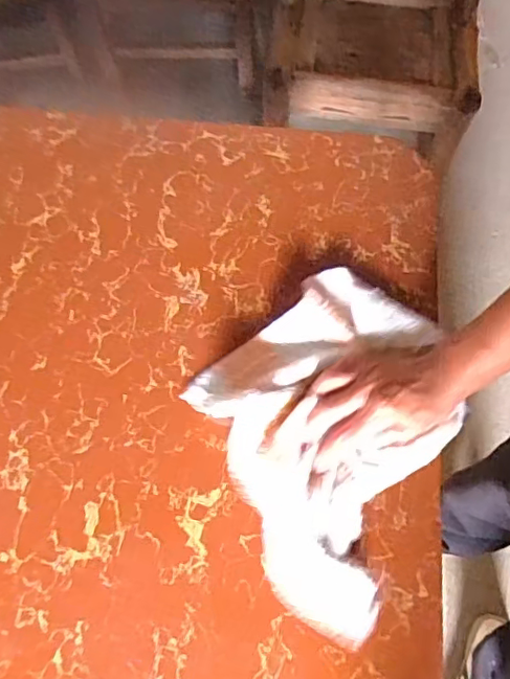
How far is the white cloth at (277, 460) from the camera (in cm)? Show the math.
Edges: (234, 349), (369, 638)
Real span ~ 27.5 cm
Apparent span = sqrt((369 - 234)**2 + (638 - 349)**2) = 319 px
Focal length ~ 580 px
Distance = focal length * real span / apparent span = 580 * 27.5 / 319 = 50.0 cm
